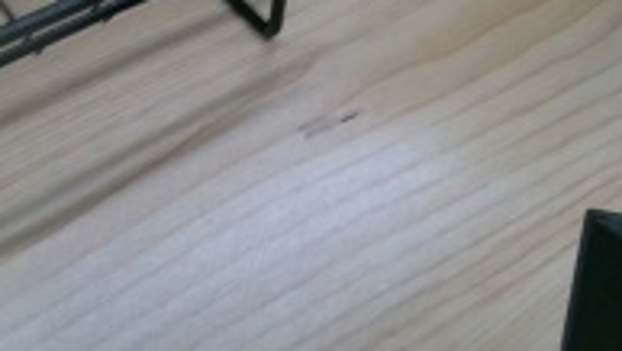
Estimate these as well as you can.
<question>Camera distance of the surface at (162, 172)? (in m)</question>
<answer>About 0.181 m</answer>
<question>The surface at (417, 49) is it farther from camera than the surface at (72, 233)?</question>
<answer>Yes</answer>
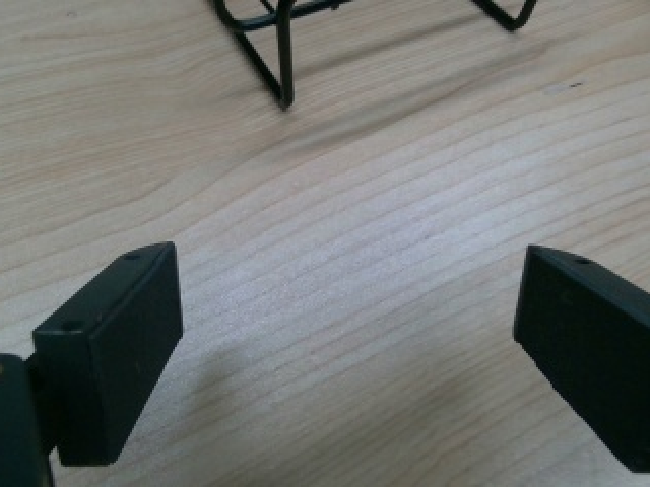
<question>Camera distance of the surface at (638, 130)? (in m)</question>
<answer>About 0.163 m</answer>
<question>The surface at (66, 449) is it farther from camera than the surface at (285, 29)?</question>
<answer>No</answer>
